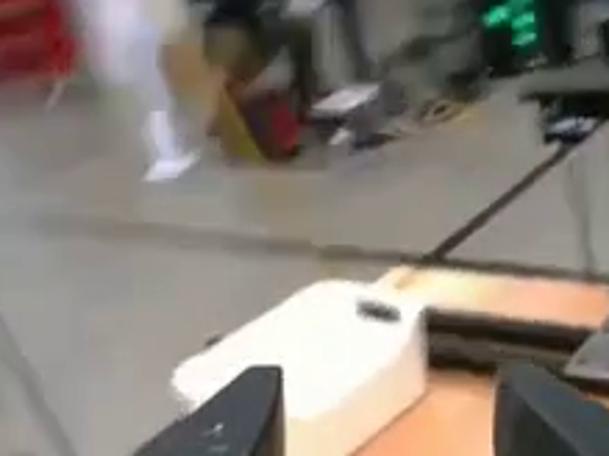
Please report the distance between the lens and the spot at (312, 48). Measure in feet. 14.8
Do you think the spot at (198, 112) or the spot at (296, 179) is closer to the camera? spot at (296, 179)
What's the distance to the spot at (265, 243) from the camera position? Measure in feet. 11.7
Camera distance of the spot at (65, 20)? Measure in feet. 17.3
